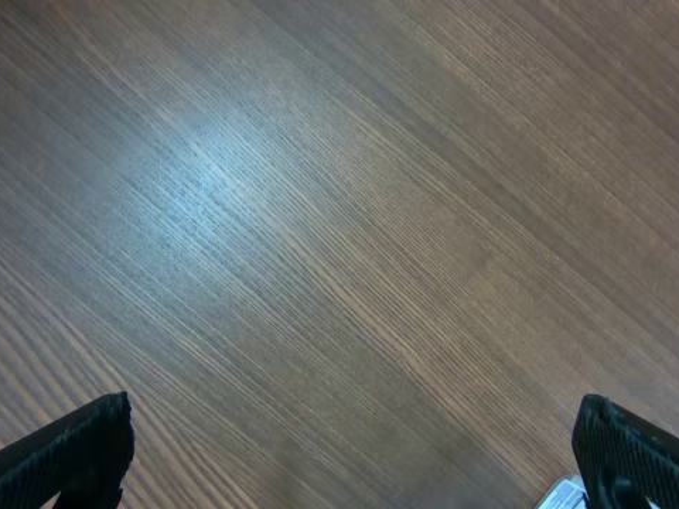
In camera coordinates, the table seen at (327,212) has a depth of 31.0 centimetres.
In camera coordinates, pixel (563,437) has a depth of 30.4 centimetres.
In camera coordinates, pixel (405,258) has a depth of 31.1 centimetres.
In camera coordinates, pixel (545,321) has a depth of 31.5 centimetres.
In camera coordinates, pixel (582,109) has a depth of 34.6 centimetres.
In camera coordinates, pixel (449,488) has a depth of 29.0 centimetres.
